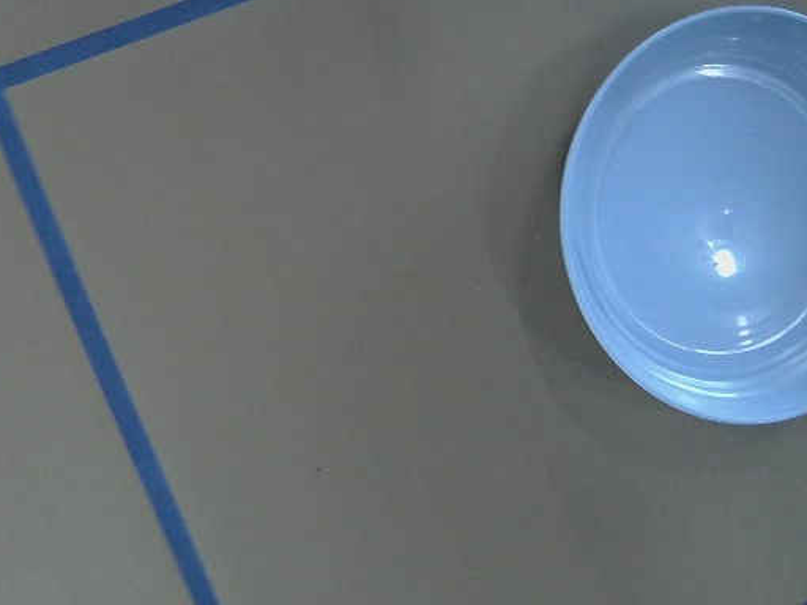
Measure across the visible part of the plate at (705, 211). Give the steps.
Real size ≈ 19.0 cm
Edges: (702, 13), (702, 416)
Apparent size = 416 - 13 = 403 px
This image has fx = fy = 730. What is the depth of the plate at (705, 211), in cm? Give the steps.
Depth = focal length × real size / apparent size = 730 × 19.0 / 403 = 34.4 cm
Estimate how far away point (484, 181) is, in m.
0.356
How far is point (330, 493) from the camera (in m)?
0.342
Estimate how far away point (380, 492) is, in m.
0.346
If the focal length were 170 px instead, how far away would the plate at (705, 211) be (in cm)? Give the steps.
Depth = focal length × real size / apparent size = 170 × 19.0 / 403 = 8.0 cm
